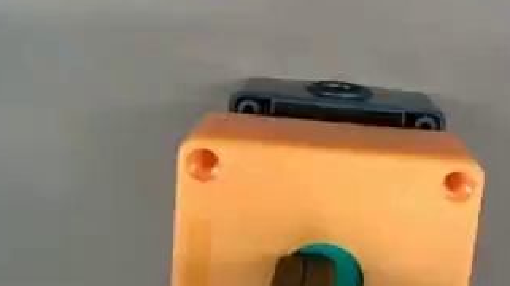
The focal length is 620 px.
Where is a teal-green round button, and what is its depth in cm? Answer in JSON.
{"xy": [347, 266], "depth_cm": 16.0}
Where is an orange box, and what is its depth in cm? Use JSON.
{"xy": [269, 186], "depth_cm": 15.4}
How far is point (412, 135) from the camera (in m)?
0.17
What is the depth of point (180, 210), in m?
0.15
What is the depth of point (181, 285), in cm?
15.8
